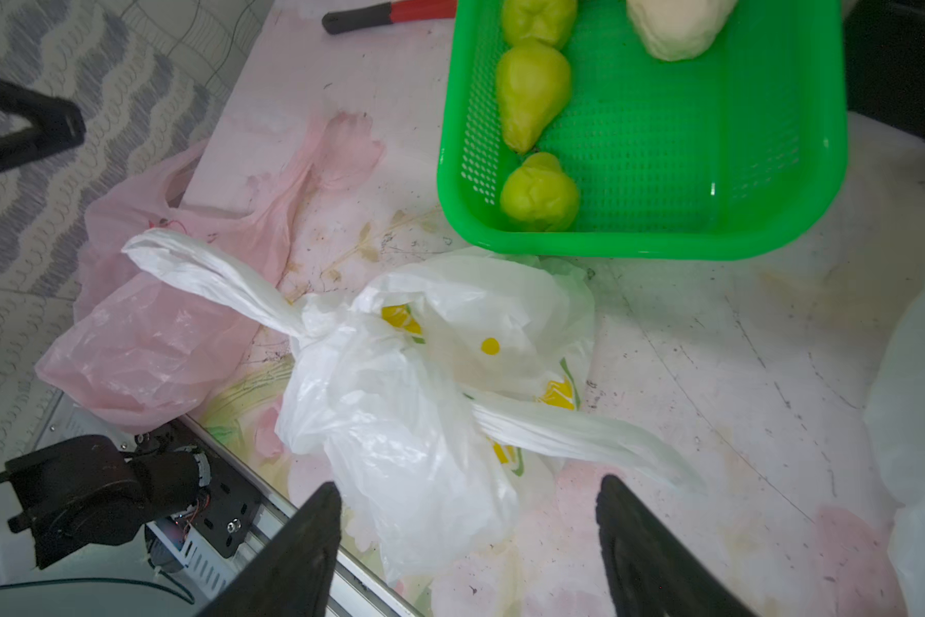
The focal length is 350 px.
On a centred gripper, which side is a bumper pad against the pink bag at (152, 345) least needed, left or right?
A. right
B. left
-> A.
The pink bag at (152, 345) would end up on which side, right or left, if the picture were turned through 360°?
A. left
B. right
-> A.
